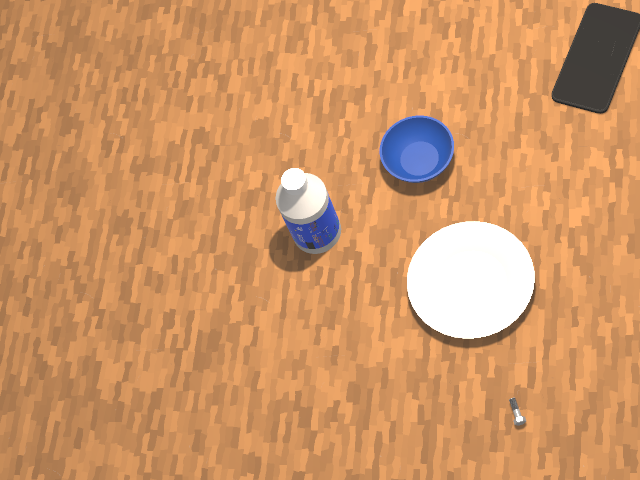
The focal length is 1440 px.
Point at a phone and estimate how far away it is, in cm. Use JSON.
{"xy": [596, 58], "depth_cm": 187.1}
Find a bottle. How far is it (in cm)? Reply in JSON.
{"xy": [308, 211], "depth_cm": 174.2}
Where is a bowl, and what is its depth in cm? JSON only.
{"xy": [417, 149], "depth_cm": 186.9}
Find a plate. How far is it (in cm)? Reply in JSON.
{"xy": [470, 279], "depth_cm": 177.7}
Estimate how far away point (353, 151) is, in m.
1.891
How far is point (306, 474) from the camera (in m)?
1.715
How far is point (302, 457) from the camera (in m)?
1.725
